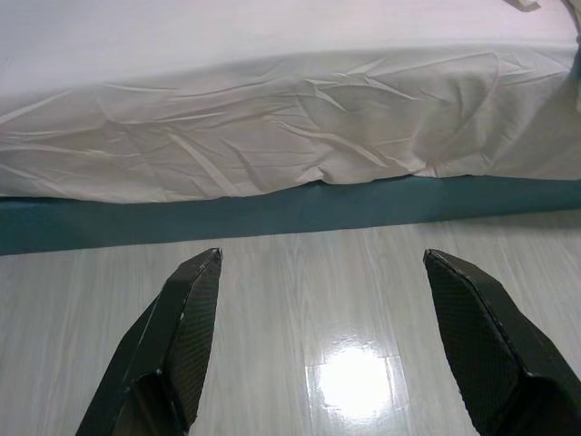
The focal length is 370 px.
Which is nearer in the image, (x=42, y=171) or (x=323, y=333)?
(x=42, y=171)

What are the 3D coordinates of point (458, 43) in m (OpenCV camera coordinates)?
(0.207, -0.216, 0.465)

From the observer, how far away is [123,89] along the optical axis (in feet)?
1.48

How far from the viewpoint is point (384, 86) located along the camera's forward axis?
1.543 ft

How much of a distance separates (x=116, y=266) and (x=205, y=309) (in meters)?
0.78

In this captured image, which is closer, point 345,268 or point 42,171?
point 42,171

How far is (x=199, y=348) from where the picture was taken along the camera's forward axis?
0.09 m

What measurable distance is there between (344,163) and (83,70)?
379 millimetres

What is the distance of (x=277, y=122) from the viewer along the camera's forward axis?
499mm

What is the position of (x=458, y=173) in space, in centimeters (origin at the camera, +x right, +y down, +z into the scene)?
(28.8, -7.4, 64.8)

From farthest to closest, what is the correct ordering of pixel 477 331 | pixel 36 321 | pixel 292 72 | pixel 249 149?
pixel 36 321
pixel 249 149
pixel 292 72
pixel 477 331

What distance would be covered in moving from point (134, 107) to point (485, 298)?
477 mm

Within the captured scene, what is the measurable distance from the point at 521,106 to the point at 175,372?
1.943ft

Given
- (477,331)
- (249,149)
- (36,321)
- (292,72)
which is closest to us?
(477,331)

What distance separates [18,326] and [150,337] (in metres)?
0.85

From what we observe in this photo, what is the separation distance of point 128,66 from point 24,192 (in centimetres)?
28.6

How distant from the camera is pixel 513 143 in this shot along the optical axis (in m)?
0.58

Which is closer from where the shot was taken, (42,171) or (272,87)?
(272,87)

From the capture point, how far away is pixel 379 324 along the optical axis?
746 millimetres

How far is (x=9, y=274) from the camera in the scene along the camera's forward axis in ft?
2.52

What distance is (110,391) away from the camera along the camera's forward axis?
0.06m

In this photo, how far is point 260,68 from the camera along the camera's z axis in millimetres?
449

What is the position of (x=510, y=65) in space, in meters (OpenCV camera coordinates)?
(0.279, -0.193, 0.477)
